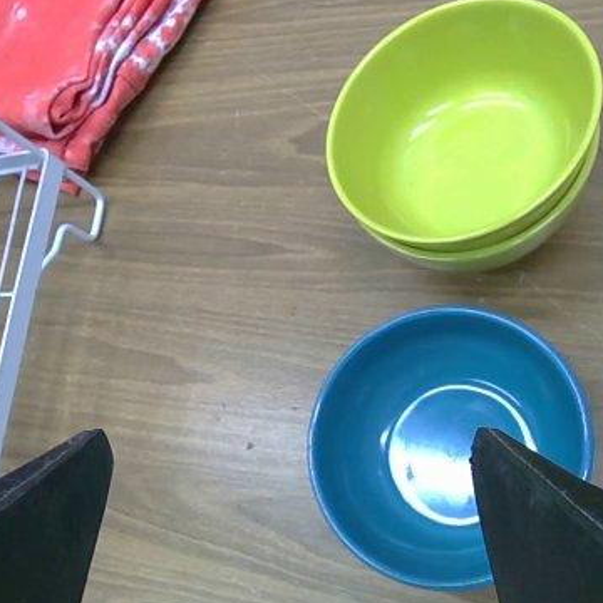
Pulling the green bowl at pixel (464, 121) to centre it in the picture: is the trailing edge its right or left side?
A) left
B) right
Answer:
B) right
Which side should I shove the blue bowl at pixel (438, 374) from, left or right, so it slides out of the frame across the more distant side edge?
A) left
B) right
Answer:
B) right
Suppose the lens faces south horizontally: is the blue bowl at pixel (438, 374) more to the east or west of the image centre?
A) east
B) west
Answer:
B) west
